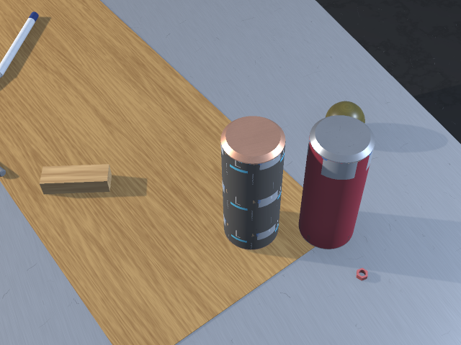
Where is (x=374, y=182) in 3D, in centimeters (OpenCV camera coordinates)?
(15.0, 1.0, 64.7)

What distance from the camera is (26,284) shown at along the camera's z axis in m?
0.57

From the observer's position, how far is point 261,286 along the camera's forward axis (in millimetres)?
570

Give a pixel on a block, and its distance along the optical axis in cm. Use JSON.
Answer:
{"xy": [75, 179], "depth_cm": 63.0}

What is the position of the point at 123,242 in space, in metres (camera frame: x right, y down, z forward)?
(-0.103, 0.068, 0.602)

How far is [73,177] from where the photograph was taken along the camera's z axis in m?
0.63

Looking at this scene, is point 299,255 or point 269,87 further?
point 269,87

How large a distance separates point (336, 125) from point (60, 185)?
0.29m

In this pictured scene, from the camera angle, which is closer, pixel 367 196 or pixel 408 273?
pixel 408 273

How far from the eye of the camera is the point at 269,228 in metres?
0.57

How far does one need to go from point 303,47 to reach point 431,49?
143.6cm

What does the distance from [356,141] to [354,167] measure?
21 mm

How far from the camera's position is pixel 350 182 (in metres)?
0.51

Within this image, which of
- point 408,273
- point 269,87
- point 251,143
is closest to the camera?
point 251,143

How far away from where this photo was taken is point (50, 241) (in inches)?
23.77

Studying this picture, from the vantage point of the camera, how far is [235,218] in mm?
558

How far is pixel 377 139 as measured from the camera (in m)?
0.69

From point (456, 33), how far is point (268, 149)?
1.85 meters
